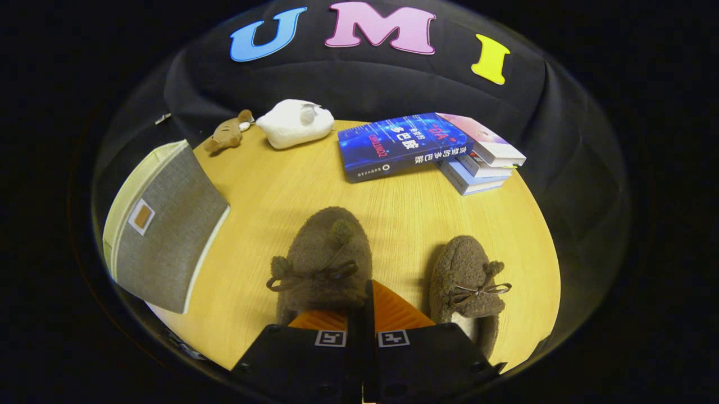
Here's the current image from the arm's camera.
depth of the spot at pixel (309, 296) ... 10.3 cm
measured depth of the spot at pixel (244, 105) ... 55.0 cm
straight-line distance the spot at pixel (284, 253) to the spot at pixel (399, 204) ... 20.7 cm
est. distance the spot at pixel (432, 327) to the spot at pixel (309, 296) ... 7.8 cm
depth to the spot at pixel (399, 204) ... 31.3 cm
